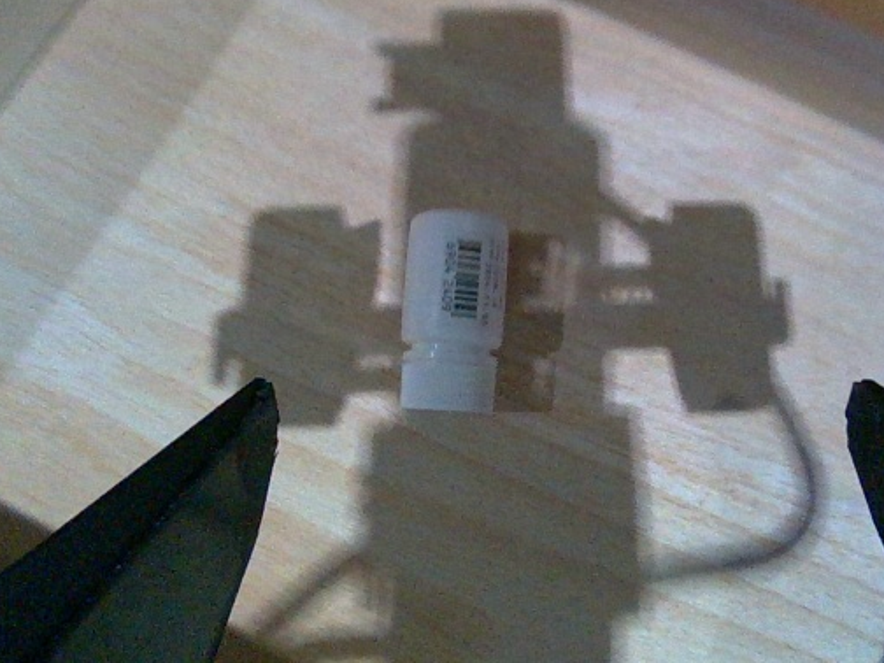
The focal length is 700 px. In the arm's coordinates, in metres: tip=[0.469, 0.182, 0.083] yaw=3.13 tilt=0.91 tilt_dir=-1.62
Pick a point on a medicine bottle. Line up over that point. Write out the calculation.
Medicine bottle: at (451, 311)
Spot straight below the gripper: (501, 470)
Offset right in the picture ≈ -0.016 m
Offset up in the picture ≈ 0.041 m
Picture right, in the arm's axes = (cos(yaw), sin(yaw)) = (cos(3.13), sin(3.13)) = (-1.000, 0.012)
Picture up, in the arm's axes = (-sin(yaw), cos(yaw)) = (-0.012, -1.000)
Move = offset right * picture right + offset up * picture up = -0.016 * (-1.000, 0.012) + 0.041 * (-0.012, -1.000) = (0.016, -0.041) m
Target = tip + move = (0.469, 0.182) + (0.016, -0.041) = (0.485, 0.141) m
Length of the move = sqrt(0.016^2 + (-0.041)^2) = 0.044 m
Lined up already (within 0.02 m)? 0.044 >= 0.02, so no
